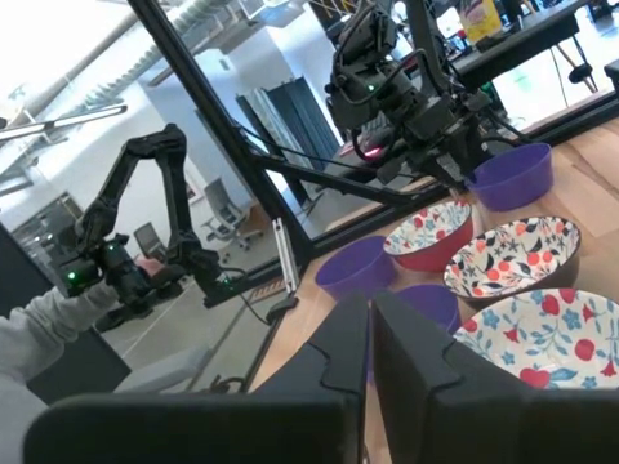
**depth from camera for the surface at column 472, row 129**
about 689 mm

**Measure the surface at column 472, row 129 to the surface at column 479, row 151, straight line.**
about 38 mm

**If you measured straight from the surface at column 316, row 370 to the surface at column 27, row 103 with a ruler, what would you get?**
about 4438 mm

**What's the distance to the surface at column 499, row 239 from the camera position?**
about 395 mm

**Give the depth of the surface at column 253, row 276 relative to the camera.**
about 911 mm

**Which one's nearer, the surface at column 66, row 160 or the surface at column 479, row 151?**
the surface at column 479, row 151

